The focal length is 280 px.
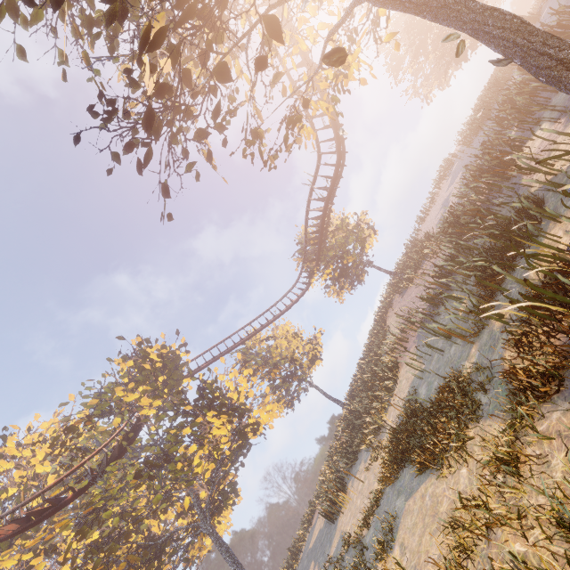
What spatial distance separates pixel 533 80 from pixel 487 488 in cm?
1473

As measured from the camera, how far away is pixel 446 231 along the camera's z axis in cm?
1495

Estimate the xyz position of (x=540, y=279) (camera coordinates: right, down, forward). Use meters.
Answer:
(4.81, -0.11, 5.38)

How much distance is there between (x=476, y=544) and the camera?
14.2 ft

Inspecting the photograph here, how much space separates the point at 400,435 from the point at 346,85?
1207cm

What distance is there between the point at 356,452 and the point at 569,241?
17356 millimetres

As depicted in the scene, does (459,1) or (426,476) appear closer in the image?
(459,1)

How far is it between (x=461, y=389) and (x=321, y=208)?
17396 millimetres

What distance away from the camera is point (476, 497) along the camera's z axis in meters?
4.63

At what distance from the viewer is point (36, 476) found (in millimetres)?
30062

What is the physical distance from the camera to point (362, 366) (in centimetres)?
2853

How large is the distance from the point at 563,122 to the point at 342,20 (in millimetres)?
7268

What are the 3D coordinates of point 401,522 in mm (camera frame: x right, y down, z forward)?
(3119, 6370, 7648)

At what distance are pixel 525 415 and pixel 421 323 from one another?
10852 mm

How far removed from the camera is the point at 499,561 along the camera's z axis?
3.78 meters

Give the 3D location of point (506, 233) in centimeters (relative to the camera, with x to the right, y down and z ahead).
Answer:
(618, -143, 795)

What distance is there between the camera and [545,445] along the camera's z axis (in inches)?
153

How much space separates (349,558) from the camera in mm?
10727

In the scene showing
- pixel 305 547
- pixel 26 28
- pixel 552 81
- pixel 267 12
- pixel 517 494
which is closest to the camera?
pixel 517 494

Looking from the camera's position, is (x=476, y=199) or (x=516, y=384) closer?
(x=516, y=384)

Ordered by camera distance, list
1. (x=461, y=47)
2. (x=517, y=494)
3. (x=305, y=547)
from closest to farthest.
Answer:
1. (x=517, y=494)
2. (x=461, y=47)
3. (x=305, y=547)

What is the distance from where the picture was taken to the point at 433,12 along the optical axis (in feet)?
17.5
